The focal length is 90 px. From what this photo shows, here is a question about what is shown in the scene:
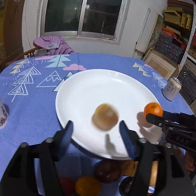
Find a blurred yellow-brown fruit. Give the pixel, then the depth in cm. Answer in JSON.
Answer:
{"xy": [105, 117], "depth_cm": 14.1}

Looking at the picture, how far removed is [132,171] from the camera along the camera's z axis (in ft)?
0.305

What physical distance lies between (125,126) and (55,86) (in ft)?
0.712

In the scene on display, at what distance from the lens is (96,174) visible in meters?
0.093

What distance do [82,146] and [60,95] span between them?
0.362 feet

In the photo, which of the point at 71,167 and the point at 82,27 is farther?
the point at 82,27

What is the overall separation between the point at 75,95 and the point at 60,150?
0.159 m

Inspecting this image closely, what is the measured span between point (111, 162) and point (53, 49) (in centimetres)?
97.9

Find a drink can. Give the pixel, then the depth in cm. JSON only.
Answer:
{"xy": [172, 90], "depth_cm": 27.8}

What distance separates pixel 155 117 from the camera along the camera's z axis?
14.7 centimetres

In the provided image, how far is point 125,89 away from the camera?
10.69 inches

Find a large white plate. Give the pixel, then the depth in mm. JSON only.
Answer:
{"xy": [97, 90], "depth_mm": 247}

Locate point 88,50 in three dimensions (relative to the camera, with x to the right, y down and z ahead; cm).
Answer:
(-12.7, -66.1, 115.2)

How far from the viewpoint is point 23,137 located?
123 millimetres

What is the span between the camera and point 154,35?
1.062 meters

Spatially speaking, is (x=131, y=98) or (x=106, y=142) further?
(x=131, y=98)

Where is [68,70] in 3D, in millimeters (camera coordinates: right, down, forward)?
(-105, -97, 308)

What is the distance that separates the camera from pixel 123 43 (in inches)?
46.24

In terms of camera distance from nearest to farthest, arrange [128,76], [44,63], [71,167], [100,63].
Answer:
[71,167] → [128,76] → [44,63] → [100,63]

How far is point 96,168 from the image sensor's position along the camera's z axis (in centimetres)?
10.1
